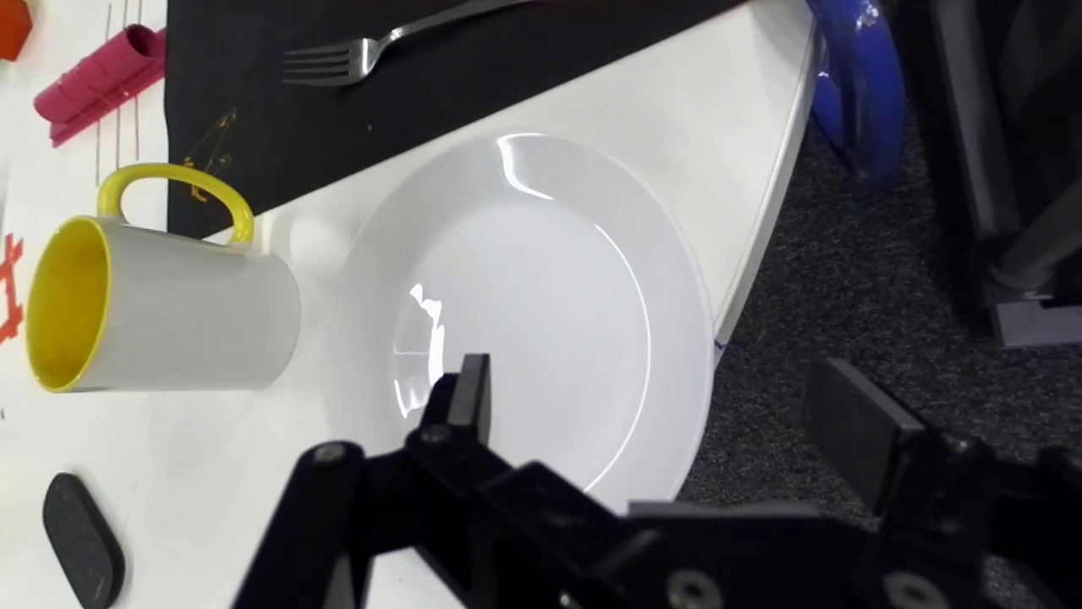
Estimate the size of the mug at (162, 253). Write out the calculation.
True size ≈ 11.6 cm
Opposite edges: (161, 163), (164, 390)
Size in the image = √((164 − 161)² + (390 − 163)²) = 227 px
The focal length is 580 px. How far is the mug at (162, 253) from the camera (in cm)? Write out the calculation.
Depth = focal length × true size / size in the image = 580 × 11.6 / 227 = 29.6 cm
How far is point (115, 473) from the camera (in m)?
0.407
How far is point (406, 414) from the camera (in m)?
0.285
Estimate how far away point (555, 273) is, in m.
0.249
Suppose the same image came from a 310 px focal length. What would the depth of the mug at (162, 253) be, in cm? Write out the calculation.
Depth = focal length × true size / size in the image = 310 × 11.6 / 227 = 15.8 cm
